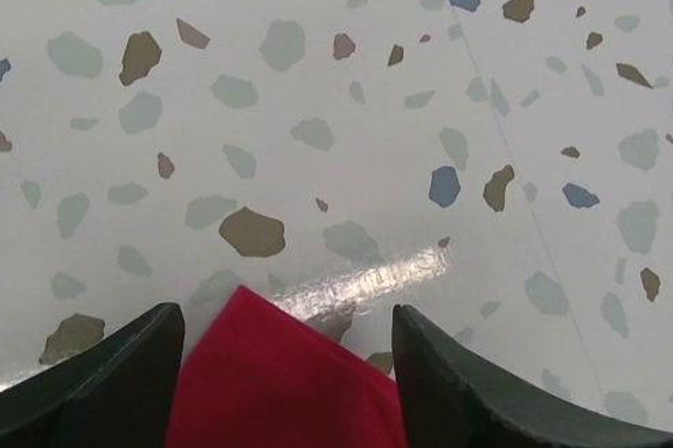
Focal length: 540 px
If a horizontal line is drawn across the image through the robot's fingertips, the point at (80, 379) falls below it.
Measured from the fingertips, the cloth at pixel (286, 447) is 43 mm away.
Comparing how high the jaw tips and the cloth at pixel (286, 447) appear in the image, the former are higher.
